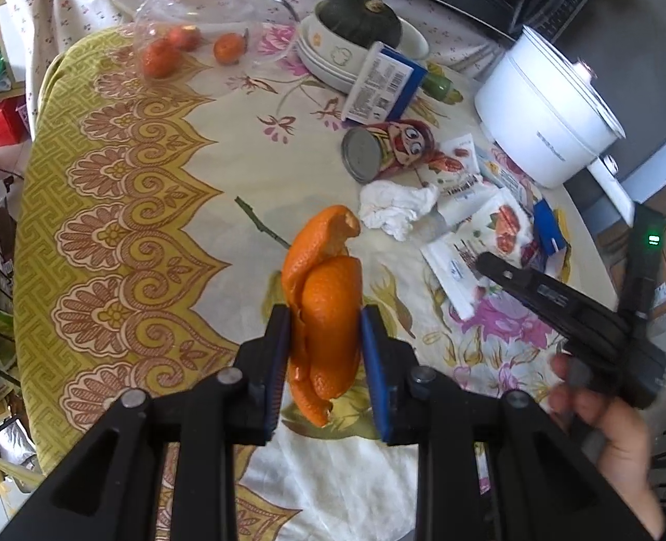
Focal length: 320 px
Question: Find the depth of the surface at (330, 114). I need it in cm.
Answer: 31.4 centimetres.

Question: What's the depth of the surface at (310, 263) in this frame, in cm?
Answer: 11.6 centimetres.

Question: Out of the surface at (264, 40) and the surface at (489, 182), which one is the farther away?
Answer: The surface at (264, 40).

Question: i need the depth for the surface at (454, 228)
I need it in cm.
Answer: 29.0 centimetres.

